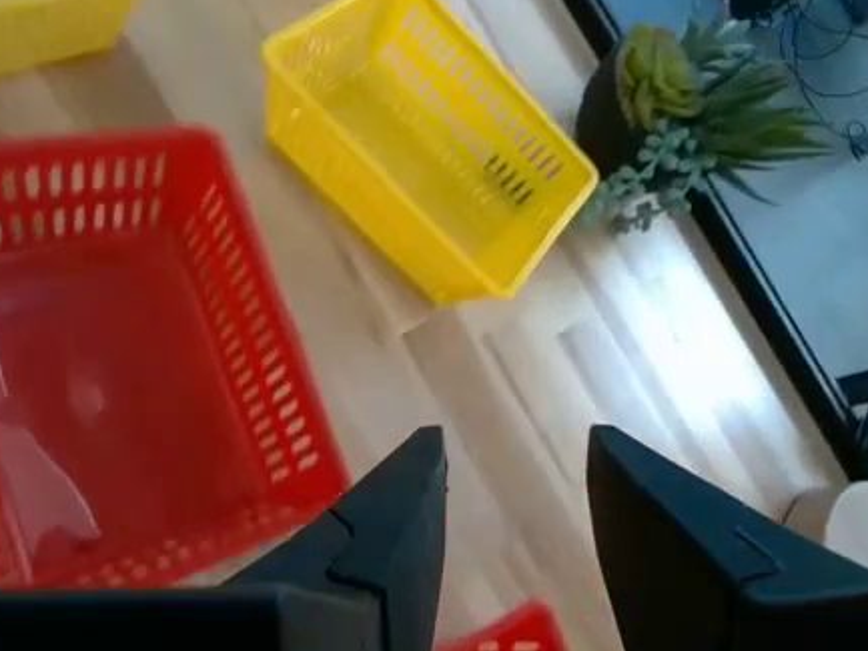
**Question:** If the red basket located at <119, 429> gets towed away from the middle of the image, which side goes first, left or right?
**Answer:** left

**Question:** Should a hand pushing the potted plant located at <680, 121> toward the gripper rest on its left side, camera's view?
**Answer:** no

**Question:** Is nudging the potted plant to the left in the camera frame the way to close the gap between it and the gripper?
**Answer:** yes

